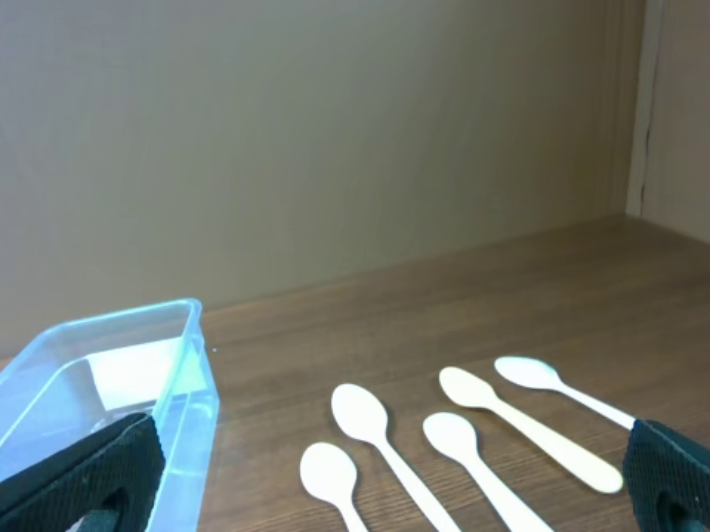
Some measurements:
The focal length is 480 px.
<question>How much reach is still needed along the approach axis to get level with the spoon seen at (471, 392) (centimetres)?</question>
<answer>24.5 centimetres</answer>
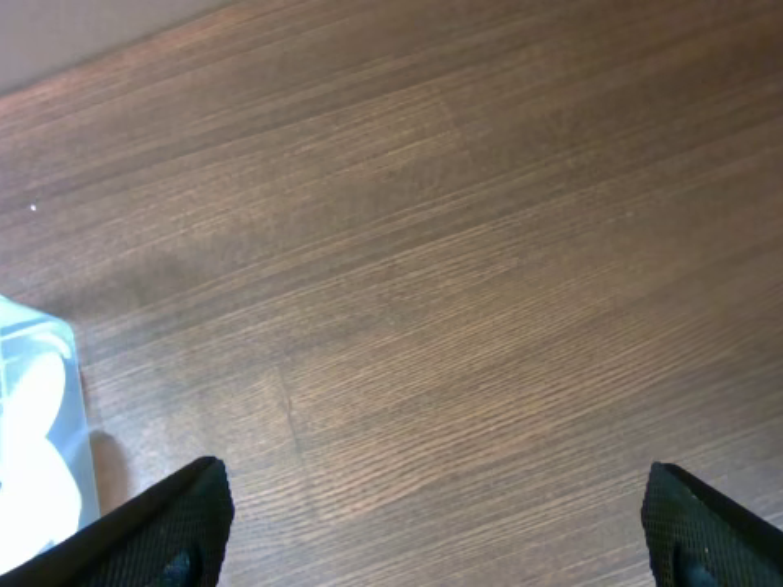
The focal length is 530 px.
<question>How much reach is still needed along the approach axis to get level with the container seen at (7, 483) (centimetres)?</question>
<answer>16.0 centimetres</answer>
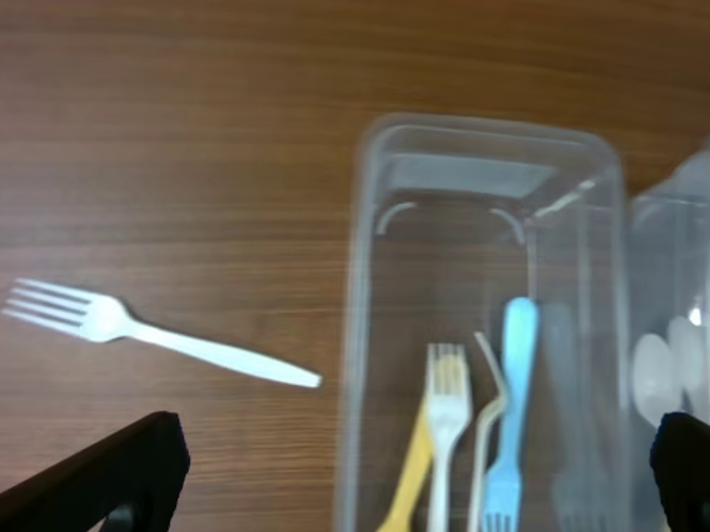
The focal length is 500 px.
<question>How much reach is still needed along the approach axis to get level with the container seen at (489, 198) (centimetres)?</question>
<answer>26.0 centimetres</answer>
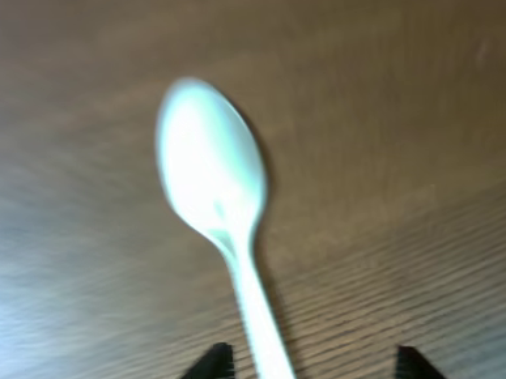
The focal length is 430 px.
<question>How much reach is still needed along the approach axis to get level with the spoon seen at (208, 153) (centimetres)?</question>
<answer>8.3 centimetres</answer>
